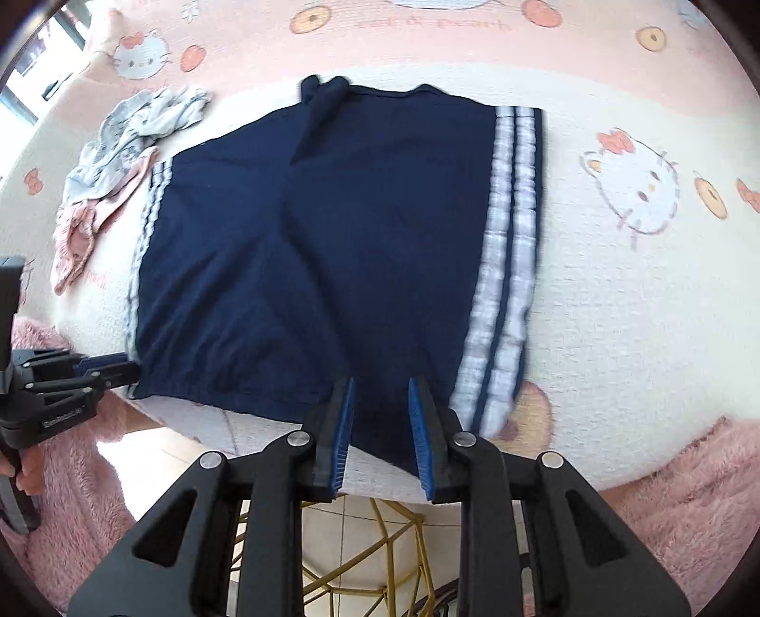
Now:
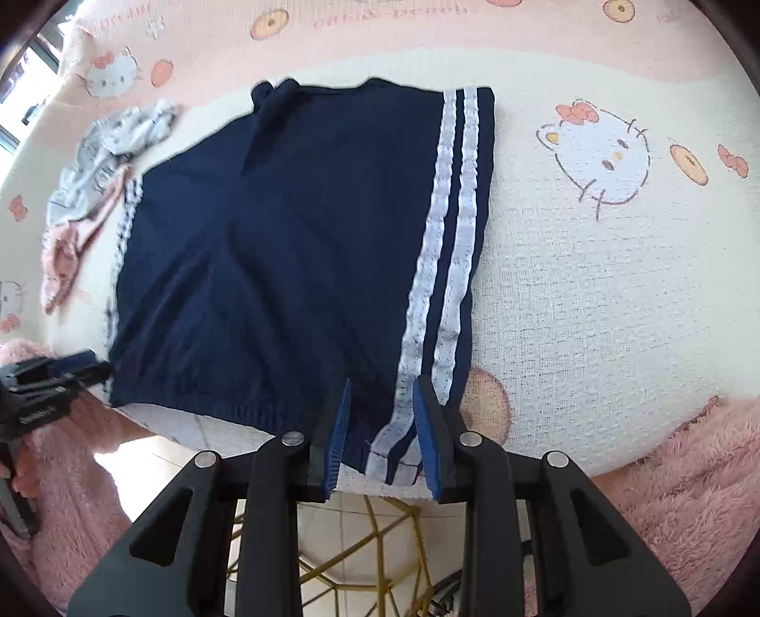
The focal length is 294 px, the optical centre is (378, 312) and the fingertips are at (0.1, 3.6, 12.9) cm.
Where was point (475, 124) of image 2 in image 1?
[530, 143]
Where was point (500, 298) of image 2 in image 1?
[551, 316]
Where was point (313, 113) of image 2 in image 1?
[364, 113]
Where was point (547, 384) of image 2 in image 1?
[586, 399]
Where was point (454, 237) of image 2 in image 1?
[511, 252]
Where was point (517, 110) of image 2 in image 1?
[562, 134]
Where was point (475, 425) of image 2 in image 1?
[519, 434]
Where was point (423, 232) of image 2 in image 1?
[482, 244]
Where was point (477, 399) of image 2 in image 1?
[523, 410]
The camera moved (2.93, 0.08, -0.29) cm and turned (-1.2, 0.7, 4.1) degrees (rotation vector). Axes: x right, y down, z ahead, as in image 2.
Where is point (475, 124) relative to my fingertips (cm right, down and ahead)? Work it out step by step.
Match in image 1: (530, 143)
Lens distortion: too large to triangulate
Depth ~ 17.4 cm
Right of the camera ~ 7.1 cm
Down from the camera ~ -13.7 cm
From the fingertips = (right, down, depth) - fingertips = (7.1, -13.7, 17.4) - (0.1, 3.6, 12.9) = (7.0, -17.3, 4.5) cm
Between the fingers? no
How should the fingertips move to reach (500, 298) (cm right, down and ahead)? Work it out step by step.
Match in image 1: (551, 316)
Lens distortion: too large to triangulate
Depth ~ 15.2 cm
Right of the camera ~ 6.7 cm
Down from the camera ~ -0.8 cm
From the fingertips = (right, down, depth) - fingertips = (6.7, -0.8, 15.2) - (0.1, 3.6, 12.9) = (6.6, -4.4, 2.3) cm
Between the fingers? no
